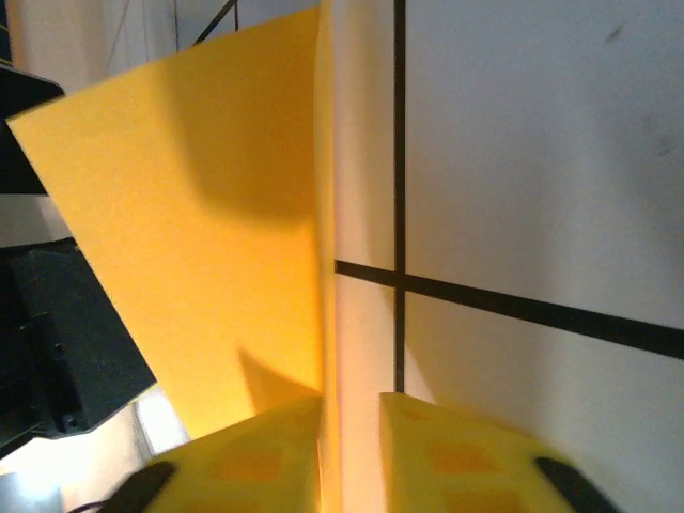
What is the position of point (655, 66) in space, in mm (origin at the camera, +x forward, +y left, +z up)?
(53, -40, 25)

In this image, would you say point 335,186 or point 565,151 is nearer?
point 565,151

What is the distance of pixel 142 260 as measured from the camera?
0.12 meters

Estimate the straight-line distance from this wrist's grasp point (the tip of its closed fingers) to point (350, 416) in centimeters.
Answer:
3.3

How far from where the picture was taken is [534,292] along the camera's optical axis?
0.231ft

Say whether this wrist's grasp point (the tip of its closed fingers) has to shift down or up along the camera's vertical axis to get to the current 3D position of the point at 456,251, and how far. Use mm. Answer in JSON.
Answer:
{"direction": "up", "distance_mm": 36}

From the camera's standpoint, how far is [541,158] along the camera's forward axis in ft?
0.22

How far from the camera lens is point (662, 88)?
0.05m

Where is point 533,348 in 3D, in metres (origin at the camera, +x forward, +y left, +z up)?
(0.072, -0.033, -0.015)

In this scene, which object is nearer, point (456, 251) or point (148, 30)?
point (456, 251)

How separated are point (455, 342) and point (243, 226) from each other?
0.206 ft

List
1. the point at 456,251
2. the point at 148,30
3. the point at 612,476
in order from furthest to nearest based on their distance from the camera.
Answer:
the point at 148,30 > the point at 456,251 > the point at 612,476

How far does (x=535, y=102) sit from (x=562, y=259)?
0.084ft

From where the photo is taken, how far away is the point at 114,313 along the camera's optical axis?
4.96 inches

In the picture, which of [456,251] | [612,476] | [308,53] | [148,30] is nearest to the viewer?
[612,476]

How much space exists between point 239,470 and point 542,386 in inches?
2.01

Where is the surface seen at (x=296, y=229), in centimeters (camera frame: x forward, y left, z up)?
(11.5, 1.2, 0.9)

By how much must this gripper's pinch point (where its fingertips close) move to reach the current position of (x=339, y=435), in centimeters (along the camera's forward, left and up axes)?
(3.8, 0.3, -2.0)

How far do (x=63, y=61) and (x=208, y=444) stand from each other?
72.9 cm

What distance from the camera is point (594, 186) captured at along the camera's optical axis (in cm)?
6.1

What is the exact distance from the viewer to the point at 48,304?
128mm

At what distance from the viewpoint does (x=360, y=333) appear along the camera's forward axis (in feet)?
0.38

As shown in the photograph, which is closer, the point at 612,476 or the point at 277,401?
the point at 612,476

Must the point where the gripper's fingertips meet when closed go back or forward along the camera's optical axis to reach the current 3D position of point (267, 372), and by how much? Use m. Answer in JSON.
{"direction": "forward", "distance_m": 0.027}

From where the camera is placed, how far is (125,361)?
0.13 metres

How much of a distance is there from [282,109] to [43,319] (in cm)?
10.1
